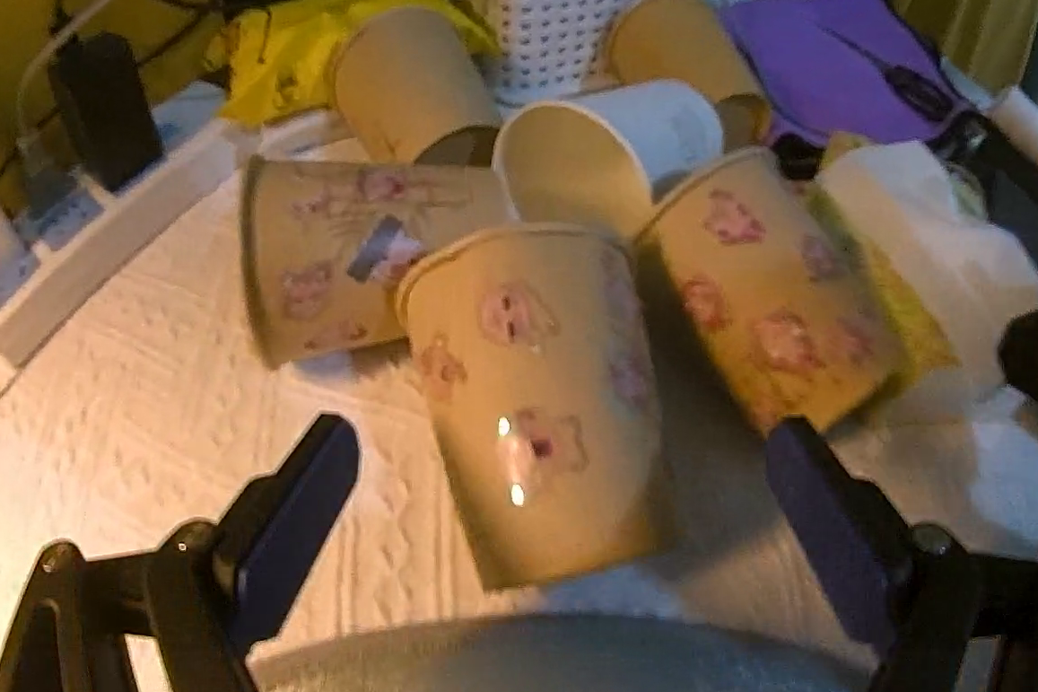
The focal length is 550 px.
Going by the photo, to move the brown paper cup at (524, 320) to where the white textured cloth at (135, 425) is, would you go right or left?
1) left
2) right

1) left

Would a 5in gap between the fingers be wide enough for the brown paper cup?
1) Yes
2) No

1) Yes

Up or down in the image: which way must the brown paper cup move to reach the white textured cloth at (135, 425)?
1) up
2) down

2) down

